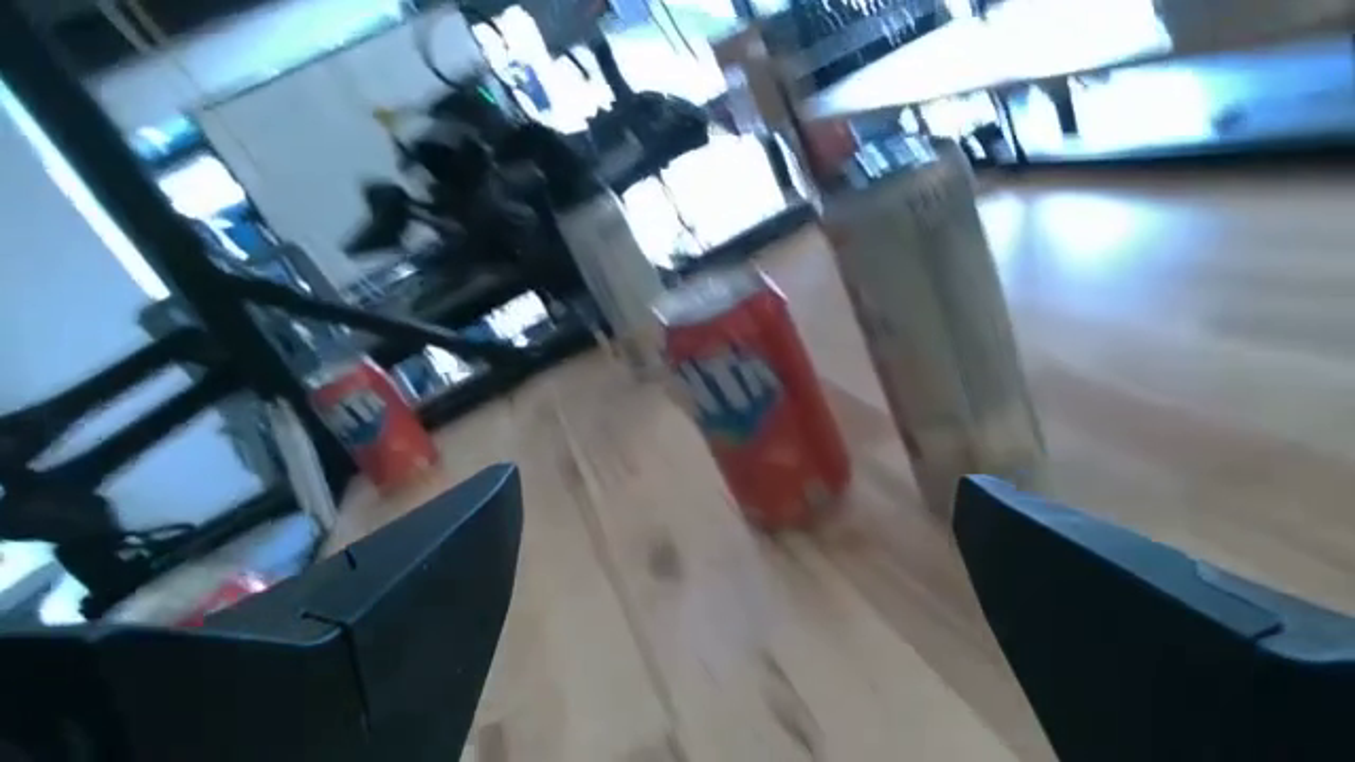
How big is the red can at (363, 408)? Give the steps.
Physical size ≈ 12.3 cm
Endpoints: (331, 364), (413, 474)
Size in the image = √((413 - 331)² + (474 - 364)²) = 137 px
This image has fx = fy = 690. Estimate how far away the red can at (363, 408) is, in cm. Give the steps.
Distance from the camera = focal length · physical size / size in the image = 690 · 12.3 / 137 = 61.9 cm
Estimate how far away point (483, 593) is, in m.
0.087
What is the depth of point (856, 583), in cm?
29.8
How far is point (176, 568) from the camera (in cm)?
65.6
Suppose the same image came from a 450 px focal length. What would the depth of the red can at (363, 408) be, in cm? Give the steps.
Distance from the camera = focal length · physical size / size in the image = 450 · 12.3 / 137 = 40.4 cm
